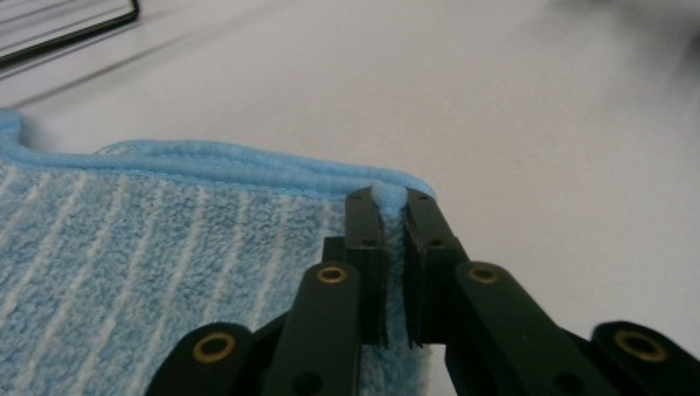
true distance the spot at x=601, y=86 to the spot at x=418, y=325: 232 mm
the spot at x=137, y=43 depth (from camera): 186 mm
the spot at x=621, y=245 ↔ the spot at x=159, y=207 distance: 195 mm
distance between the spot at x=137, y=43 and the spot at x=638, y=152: 280 mm
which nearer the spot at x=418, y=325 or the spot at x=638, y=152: The spot at x=418, y=325
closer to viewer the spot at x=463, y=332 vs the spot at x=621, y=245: The spot at x=463, y=332
